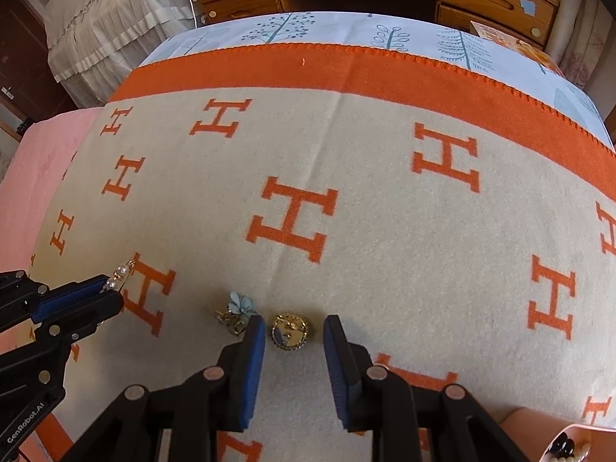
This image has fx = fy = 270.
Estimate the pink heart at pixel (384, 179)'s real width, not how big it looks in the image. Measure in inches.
not in this picture
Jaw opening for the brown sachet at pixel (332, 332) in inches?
no brown sachet in view
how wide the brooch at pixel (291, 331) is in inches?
0.8 in
